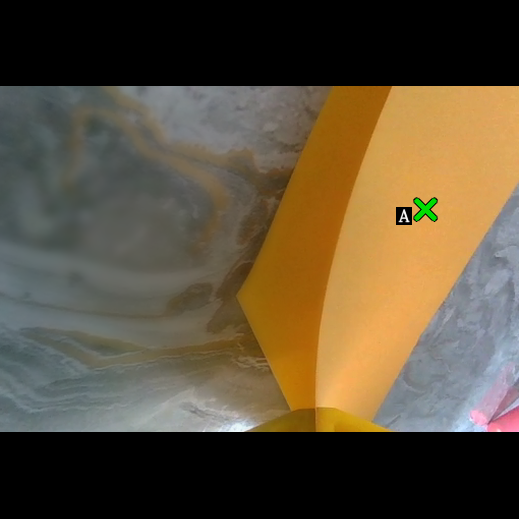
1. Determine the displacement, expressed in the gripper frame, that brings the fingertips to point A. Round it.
Right 0.03 m, up 0.05 m and forward 0.02 m.
